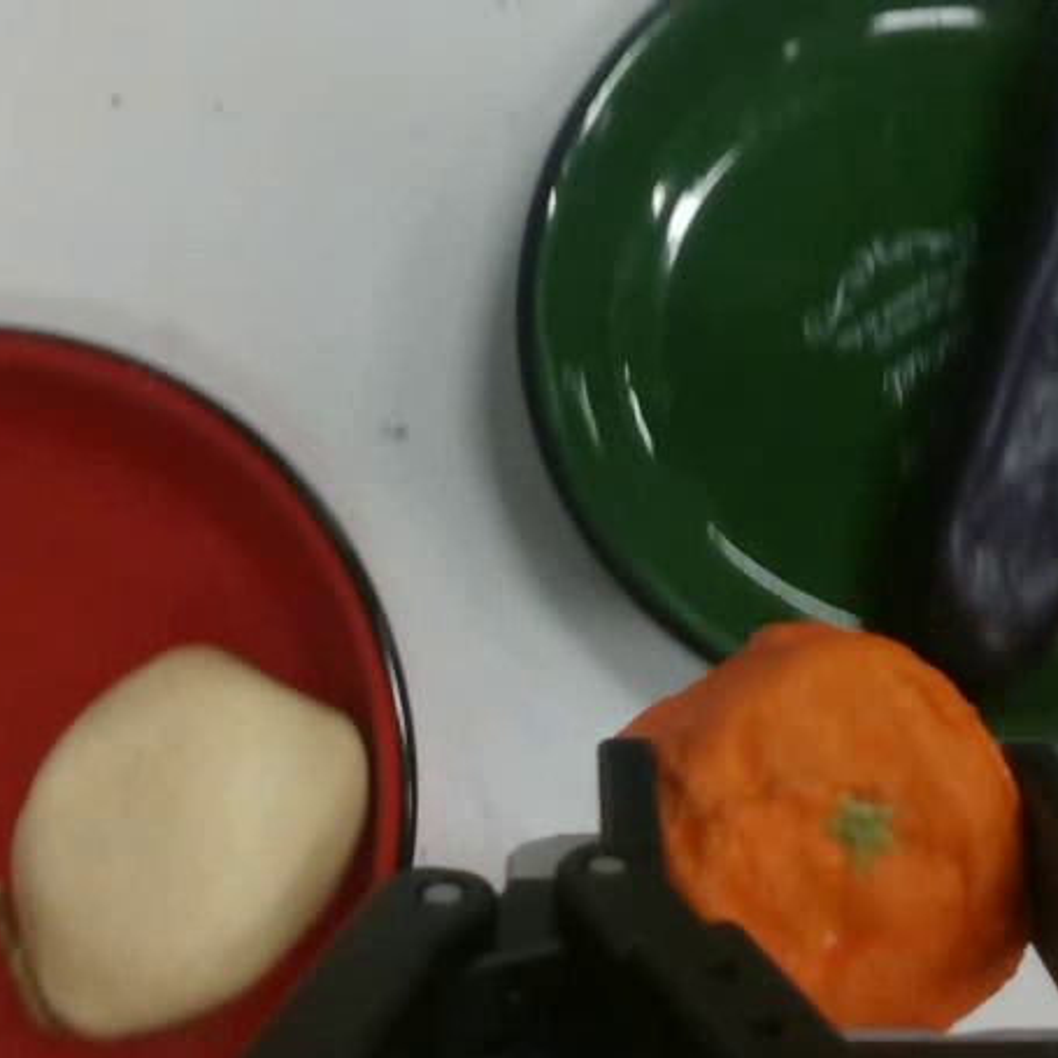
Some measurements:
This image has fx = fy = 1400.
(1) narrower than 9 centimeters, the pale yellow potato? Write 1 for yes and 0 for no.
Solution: 1
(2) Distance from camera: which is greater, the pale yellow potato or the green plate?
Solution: green plate
